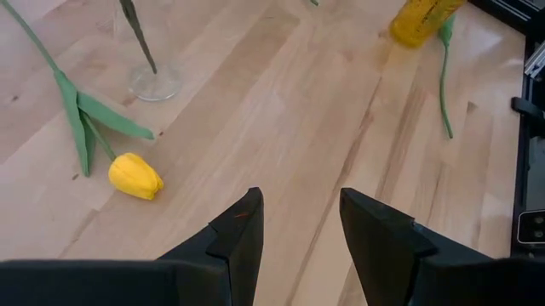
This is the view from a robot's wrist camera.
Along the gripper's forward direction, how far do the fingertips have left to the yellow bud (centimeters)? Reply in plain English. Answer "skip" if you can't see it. Around 11.7 cm to go.
